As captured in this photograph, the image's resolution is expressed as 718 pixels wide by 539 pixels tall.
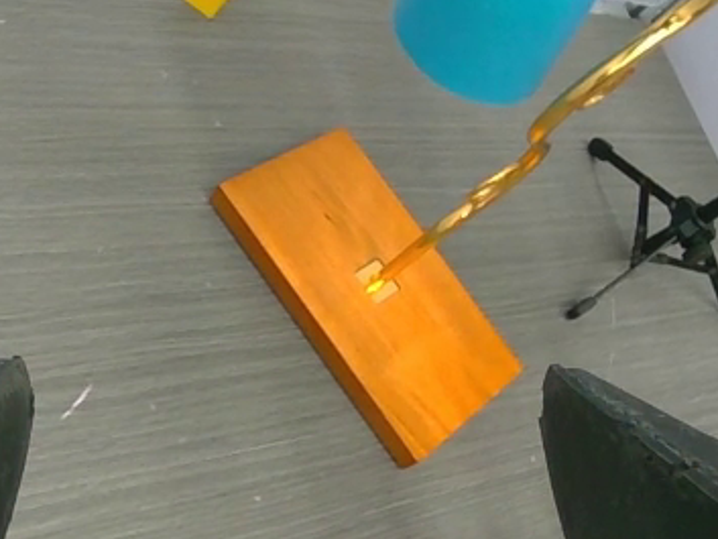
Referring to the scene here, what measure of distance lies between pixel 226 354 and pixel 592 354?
0.992ft

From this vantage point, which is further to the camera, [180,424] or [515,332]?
[515,332]

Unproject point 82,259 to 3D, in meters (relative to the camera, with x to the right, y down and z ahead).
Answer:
(-0.162, -0.006, 0.504)

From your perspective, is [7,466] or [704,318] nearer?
[7,466]

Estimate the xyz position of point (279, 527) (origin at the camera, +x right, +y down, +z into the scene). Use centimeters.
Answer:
(-4.5, 14.5, 49.2)

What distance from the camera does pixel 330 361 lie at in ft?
1.800

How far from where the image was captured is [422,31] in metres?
0.402

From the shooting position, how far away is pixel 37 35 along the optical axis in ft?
1.831

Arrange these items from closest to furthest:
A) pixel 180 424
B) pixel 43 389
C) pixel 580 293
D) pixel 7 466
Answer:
pixel 7 466, pixel 43 389, pixel 180 424, pixel 580 293

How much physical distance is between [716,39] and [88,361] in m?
0.736

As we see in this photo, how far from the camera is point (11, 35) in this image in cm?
54.8

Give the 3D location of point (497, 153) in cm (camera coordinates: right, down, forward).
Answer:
(11.2, -9.5, 73.4)

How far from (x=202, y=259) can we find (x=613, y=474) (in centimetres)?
44.8

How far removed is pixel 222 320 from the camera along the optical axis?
532 millimetres

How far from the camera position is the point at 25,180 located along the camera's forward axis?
0.508 m

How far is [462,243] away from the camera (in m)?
0.666

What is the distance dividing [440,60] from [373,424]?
0.242 m

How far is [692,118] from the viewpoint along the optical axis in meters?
0.918

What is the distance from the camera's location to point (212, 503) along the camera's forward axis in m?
0.478

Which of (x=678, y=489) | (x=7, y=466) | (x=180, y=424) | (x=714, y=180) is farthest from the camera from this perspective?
(x=714, y=180)

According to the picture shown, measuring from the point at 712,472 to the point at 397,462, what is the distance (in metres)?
0.461

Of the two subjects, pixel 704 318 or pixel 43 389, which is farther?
pixel 704 318

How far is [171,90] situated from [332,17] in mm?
177
